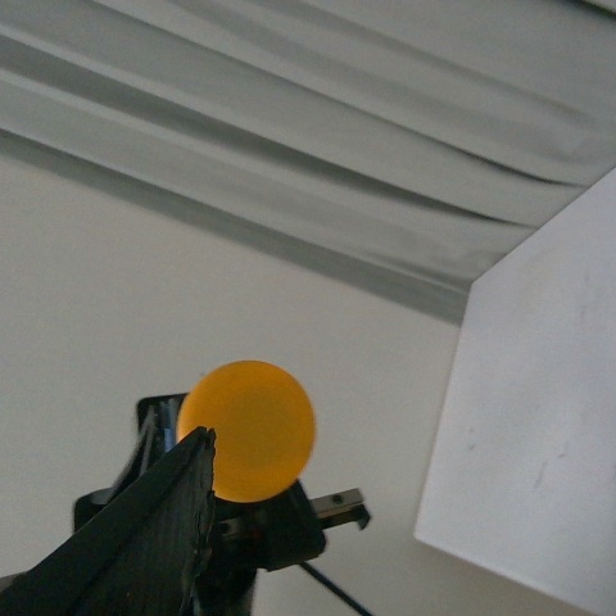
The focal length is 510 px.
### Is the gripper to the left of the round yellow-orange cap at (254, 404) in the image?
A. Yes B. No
B

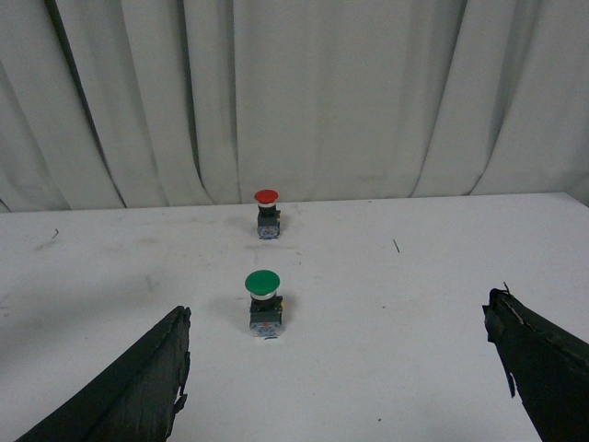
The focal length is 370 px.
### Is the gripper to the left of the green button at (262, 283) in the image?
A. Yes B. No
B

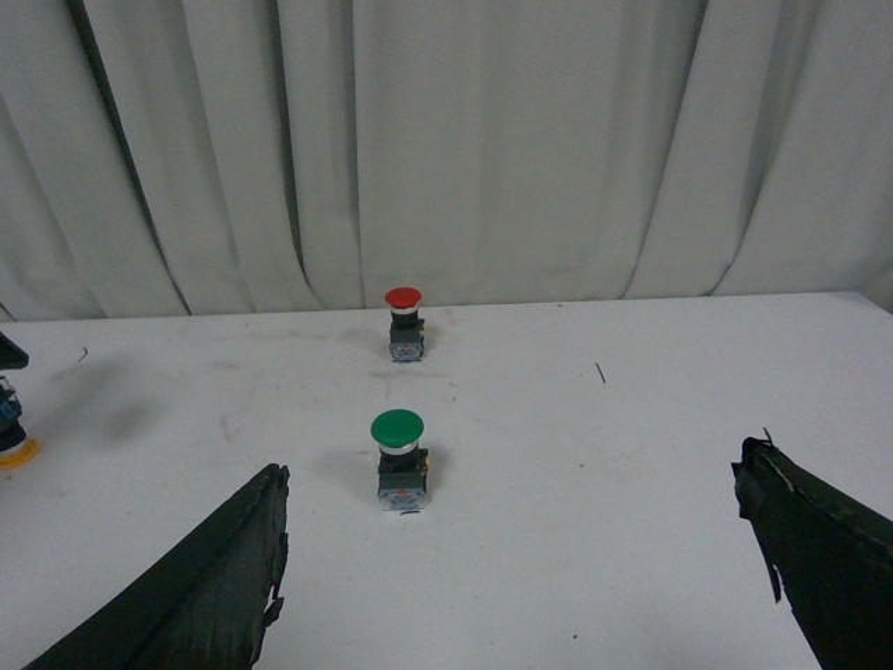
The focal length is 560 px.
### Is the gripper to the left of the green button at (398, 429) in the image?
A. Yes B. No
B

